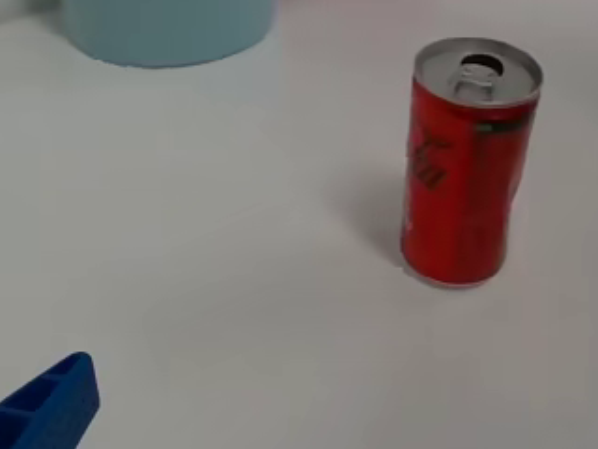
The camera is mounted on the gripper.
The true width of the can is 5 centimeters.
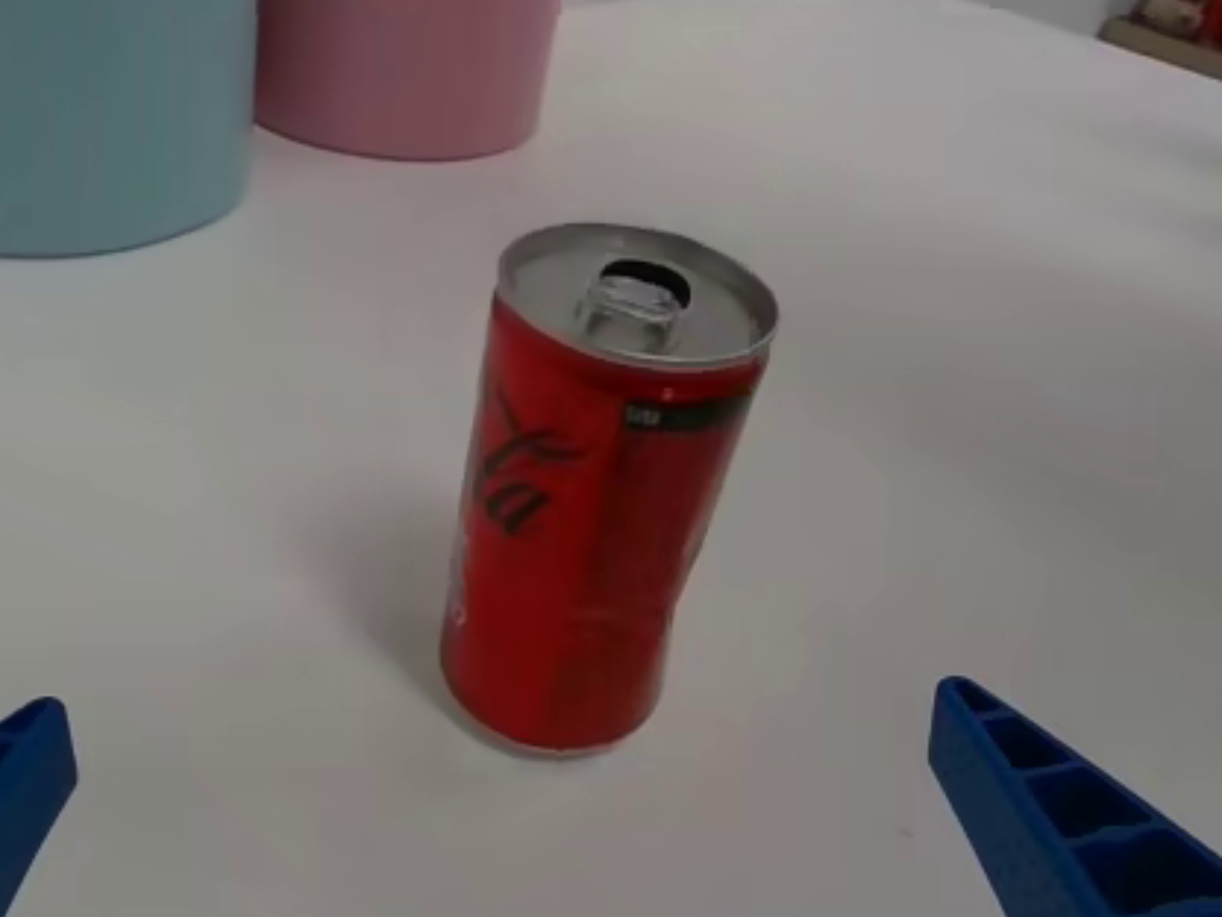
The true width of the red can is 5 centimeters.
